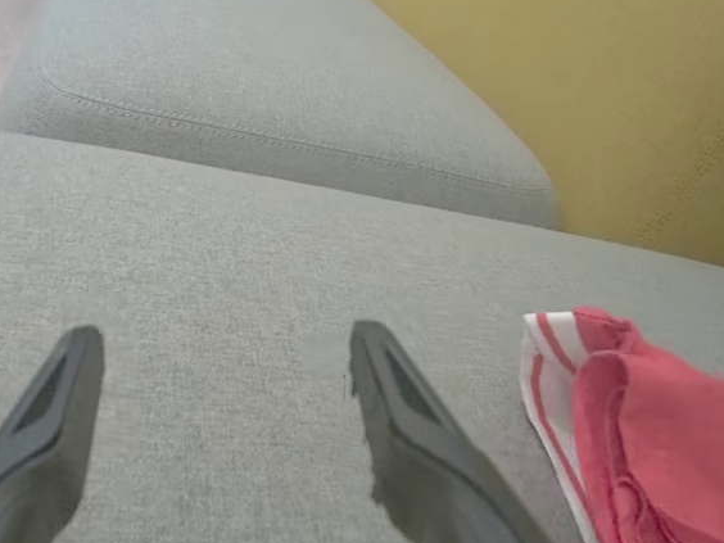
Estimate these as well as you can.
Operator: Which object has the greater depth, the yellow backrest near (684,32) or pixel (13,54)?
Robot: pixel (13,54)
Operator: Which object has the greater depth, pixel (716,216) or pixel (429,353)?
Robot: pixel (716,216)
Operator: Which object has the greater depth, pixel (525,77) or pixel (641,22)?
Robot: pixel (525,77)
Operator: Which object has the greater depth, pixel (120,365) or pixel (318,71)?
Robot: pixel (318,71)
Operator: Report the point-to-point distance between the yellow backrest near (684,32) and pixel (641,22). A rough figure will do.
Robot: 6 centimetres
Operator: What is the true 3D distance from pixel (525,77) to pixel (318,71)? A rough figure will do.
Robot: 33 centimetres
